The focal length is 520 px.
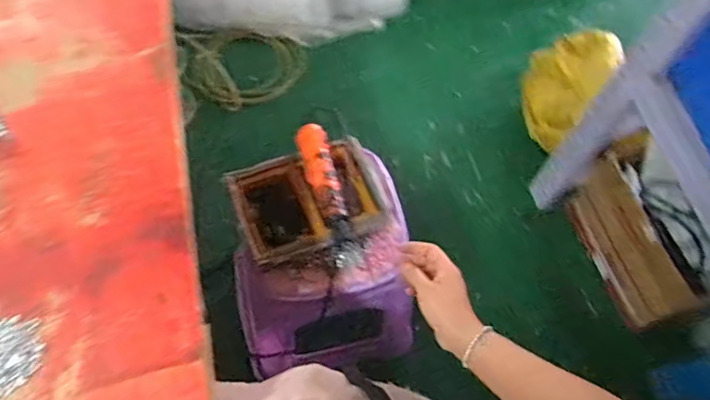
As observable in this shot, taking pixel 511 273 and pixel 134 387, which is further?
pixel 511 273

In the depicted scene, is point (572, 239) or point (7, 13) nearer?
point (7, 13)

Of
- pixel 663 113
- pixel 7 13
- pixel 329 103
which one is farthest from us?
pixel 329 103

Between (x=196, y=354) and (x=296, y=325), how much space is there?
0.599 meters

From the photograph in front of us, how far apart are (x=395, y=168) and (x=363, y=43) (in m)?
0.447

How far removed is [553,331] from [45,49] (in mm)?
1425

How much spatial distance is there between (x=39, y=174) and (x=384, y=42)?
135.0cm

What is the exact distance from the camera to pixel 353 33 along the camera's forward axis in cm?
176.9

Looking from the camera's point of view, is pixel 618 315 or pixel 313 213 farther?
pixel 618 315

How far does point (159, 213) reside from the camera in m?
0.599

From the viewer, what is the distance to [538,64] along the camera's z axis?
1708 millimetres

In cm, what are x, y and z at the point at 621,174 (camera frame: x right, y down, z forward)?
(67.1, -6.3, 131.6)

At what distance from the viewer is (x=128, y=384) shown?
514 mm

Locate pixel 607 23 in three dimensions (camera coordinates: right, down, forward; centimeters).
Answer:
(117.3, -81.8, 242.9)

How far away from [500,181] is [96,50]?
1.266 meters

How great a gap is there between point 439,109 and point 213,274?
3.007 feet

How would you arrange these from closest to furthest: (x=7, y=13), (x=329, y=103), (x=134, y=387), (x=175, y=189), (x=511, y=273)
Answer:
(x=134, y=387) < (x=175, y=189) < (x=7, y=13) < (x=511, y=273) < (x=329, y=103)

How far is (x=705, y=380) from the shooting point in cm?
134.1

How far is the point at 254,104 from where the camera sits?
156.9cm

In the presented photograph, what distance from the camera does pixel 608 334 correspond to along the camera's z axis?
56.36 inches

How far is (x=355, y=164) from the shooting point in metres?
0.954

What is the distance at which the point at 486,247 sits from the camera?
61.57 inches

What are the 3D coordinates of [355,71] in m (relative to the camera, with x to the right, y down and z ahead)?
(0.001, -0.443, 1.803)
